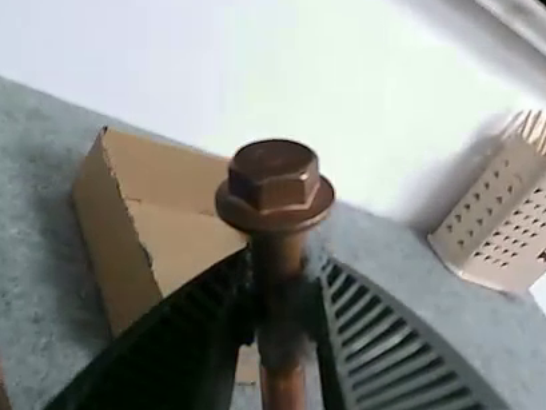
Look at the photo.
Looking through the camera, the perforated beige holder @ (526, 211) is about sixty-six centimetres away.
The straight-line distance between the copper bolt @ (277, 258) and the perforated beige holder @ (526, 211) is sixty-two centimetres.
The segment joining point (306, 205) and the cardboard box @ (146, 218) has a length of thirty-two centimetres.
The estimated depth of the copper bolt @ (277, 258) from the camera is eleven centimetres.
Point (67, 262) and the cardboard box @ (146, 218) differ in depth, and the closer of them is point (67, 262).
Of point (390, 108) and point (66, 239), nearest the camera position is point (66, 239).
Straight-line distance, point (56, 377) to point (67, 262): seven centimetres.
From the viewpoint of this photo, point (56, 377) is twenty-eight centimetres away.
